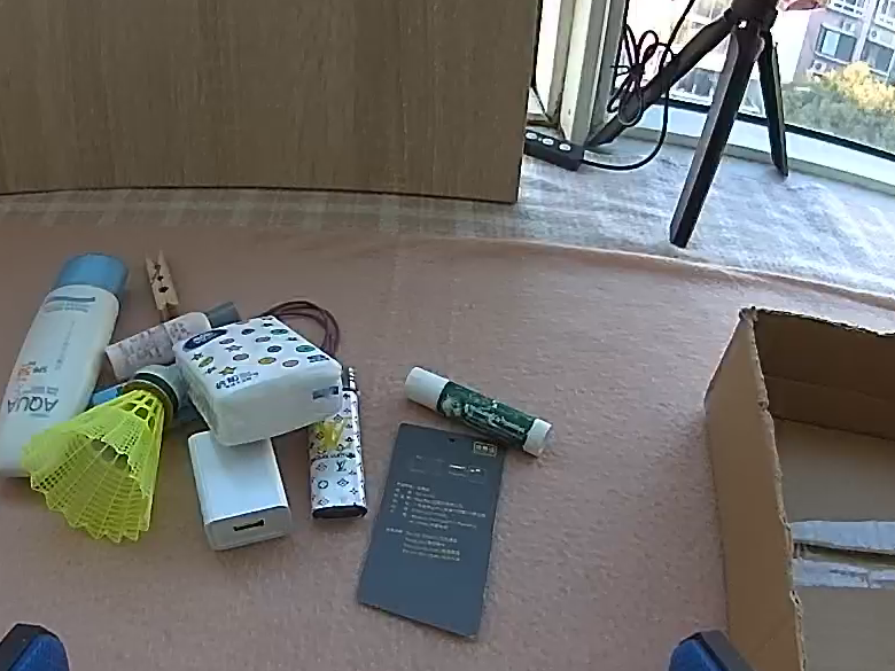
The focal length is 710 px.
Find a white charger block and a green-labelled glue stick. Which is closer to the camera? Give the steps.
White charger block: at (236, 505), depth ≈ 27.5 cm
Green-labelled glue stick: at (477, 413), depth ≈ 31.5 cm
Comparison: 27.5 < 31.5
Closer: white charger block
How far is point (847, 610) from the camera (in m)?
0.25
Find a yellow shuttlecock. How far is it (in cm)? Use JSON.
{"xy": [104, 465], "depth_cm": 26.6}
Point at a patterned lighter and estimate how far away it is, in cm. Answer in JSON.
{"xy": [340, 476], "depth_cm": 29.8}
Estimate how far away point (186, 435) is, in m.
0.32
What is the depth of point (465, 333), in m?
0.37
